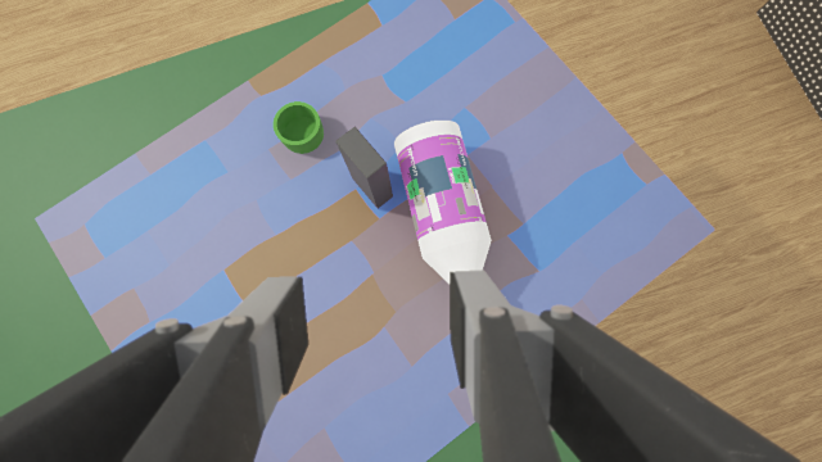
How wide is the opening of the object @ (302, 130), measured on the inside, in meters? 0.042
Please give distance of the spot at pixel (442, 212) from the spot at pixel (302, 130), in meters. 0.199
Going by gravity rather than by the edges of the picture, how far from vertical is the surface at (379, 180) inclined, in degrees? 0
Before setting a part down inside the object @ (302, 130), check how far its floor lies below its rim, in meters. 0.025
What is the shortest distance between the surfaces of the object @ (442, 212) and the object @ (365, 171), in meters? 0.013
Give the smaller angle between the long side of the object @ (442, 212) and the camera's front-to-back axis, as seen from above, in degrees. 10
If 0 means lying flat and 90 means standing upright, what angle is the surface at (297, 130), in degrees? 0
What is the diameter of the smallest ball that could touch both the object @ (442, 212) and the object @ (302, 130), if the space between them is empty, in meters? 0.084
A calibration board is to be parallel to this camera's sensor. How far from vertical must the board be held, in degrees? 78
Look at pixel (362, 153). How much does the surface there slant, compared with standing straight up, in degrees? 90
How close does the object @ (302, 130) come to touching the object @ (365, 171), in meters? 0.054
